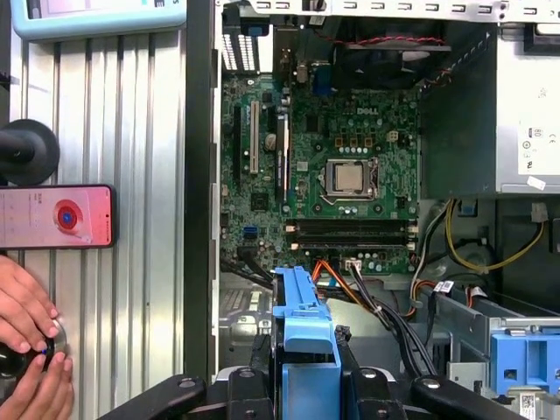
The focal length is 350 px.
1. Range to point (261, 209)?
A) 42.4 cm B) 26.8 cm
A
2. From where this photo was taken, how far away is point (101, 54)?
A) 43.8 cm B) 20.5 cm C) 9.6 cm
A
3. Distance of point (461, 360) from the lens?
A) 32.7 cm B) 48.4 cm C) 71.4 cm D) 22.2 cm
A
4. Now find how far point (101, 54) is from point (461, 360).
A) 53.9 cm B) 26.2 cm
A
